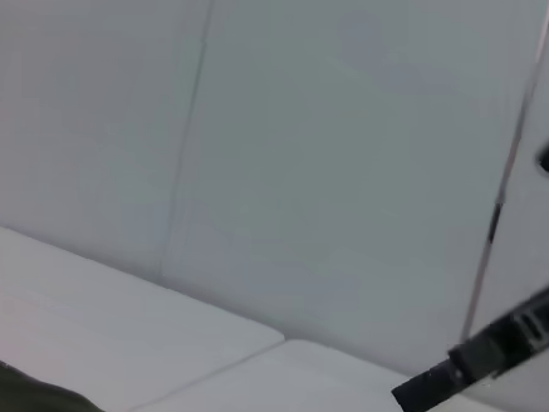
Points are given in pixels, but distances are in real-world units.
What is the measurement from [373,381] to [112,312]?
0.281m

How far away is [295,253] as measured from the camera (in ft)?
2.883

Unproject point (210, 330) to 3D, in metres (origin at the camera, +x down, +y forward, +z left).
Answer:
(0.135, 0.826, 0.069)

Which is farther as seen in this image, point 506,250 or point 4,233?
point 4,233

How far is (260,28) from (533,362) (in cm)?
46.3

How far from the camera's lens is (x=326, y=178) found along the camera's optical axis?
858 mm

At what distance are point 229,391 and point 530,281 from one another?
1.043 feet

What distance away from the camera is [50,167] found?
1.025 metres

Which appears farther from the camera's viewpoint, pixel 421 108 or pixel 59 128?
pixel 59 128

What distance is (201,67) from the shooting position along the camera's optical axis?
92.1 centimetres

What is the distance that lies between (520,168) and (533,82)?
0.278ft

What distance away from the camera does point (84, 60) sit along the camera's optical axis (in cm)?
99.3

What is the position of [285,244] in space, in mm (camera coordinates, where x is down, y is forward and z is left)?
(44, 884, -13)

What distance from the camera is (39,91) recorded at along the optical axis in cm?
102.5

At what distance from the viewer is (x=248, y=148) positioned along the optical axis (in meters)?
0.899

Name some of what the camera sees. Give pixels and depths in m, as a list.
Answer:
- pale panelled wall [285,107]: 0.875 m

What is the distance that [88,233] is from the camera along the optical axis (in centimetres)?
100.5
